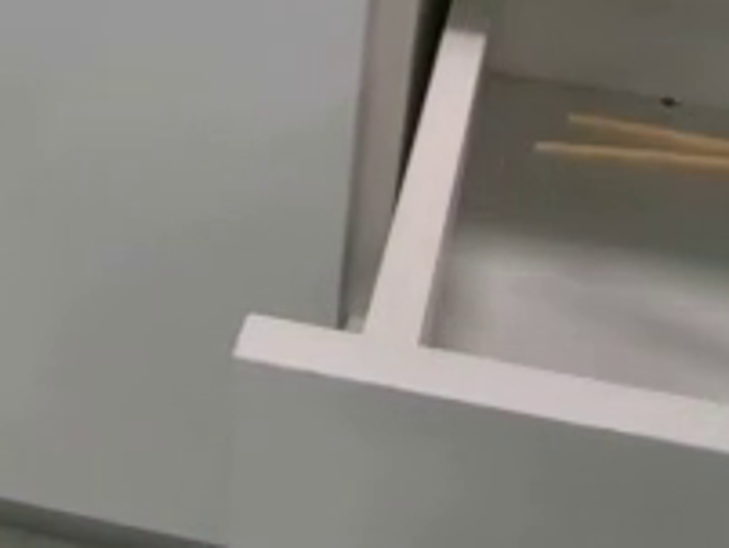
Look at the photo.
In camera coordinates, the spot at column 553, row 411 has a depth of 31.4 cm.
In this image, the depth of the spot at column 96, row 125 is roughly 57.8 cm.
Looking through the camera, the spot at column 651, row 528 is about 33.1 cm away.
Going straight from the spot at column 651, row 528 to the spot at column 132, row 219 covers 35.5 cm.
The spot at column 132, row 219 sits 60.8 cm from the camera.
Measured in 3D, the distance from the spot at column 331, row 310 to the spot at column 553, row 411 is 31.4 cm.
